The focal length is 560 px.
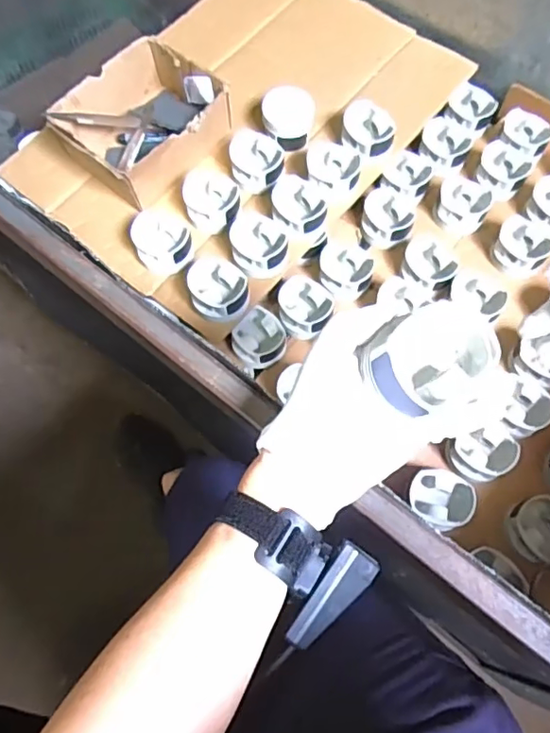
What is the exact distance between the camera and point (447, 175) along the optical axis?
0.859 metres

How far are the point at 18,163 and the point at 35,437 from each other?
0.511 metres

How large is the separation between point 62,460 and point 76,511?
10.2 cm

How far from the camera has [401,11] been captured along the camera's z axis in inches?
37.07

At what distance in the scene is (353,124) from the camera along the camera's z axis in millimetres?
834

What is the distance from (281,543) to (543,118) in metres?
0.846

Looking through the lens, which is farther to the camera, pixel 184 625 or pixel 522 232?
pixel 522 232

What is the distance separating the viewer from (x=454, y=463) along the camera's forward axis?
70.9 centimetres

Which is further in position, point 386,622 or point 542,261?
point 542,261

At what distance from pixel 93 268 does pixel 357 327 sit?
0.221 metres

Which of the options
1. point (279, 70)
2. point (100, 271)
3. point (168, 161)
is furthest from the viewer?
point (279, 70)

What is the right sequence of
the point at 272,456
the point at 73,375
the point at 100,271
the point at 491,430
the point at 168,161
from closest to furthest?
the point at 272,456, the point at 100,271, the point at 491,430, the point at 168,161, the point at 73,375

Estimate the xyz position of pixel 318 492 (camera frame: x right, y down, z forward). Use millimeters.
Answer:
(28, 81, 361)

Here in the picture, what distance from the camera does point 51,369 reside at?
113.7 cm

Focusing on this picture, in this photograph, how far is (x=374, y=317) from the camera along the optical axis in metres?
0.381

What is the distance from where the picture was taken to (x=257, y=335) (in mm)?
783

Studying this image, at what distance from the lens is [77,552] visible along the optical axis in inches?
41.15

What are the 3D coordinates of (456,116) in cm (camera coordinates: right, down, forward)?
(28.9, -39.7, 89.6)

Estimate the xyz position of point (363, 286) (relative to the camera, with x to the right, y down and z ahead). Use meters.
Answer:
(0.124, -0.112, 0.794)

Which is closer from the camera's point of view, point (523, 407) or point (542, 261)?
point (523, 407)

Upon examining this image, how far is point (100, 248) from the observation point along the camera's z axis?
0.792m

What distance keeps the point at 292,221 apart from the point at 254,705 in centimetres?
57.5

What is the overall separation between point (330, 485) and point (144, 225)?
533 mm
